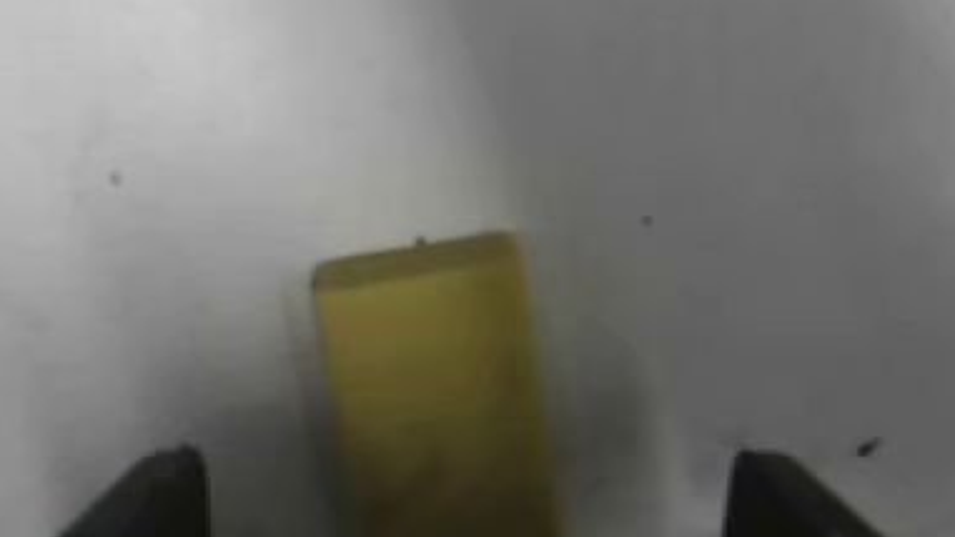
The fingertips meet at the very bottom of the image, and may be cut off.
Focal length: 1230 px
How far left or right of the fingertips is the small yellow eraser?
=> 0.3 cm to the left
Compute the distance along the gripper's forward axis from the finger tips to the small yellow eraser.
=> 1.6 cm
